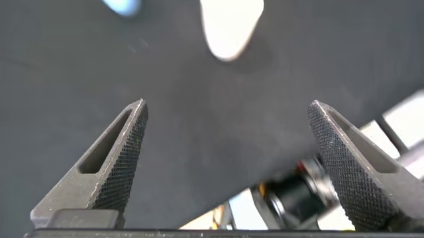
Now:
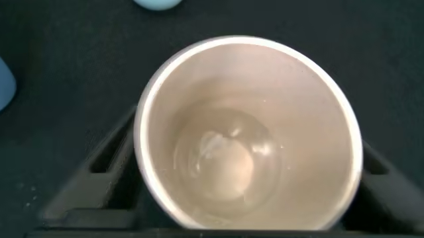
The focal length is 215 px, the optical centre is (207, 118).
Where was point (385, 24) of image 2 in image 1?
out of view
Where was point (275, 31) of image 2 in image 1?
out of view
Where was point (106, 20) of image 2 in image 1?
out of view
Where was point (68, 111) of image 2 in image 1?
[160, 13]
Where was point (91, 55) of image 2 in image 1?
out of view
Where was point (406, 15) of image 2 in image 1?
out of view
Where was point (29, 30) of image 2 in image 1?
out of view
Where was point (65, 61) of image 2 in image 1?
out of view
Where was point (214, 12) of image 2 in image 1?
out of view
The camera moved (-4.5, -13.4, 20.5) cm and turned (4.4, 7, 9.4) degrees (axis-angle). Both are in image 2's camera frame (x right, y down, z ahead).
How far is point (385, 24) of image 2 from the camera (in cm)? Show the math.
Same point in image 1: out of view, so can't triangulate
Depth ~ 24.7 cm
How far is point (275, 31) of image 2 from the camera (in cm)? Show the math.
Same point in image 1: out of view, so can't triangulate
Depth ~ 22.6 cm
